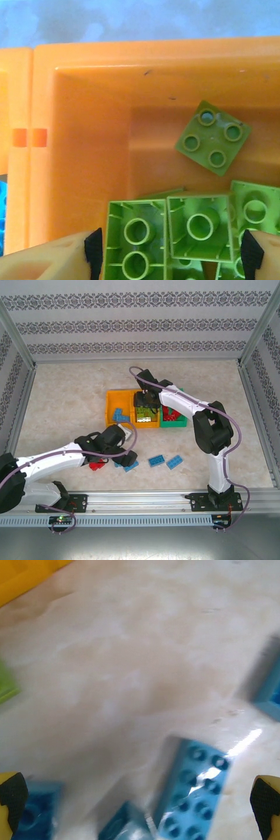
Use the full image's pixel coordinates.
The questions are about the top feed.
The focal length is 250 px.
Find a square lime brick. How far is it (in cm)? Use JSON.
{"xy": [213, 138], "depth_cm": 13.3}
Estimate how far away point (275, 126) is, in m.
0.142
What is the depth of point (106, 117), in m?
0.127
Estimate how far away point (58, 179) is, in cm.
9.5
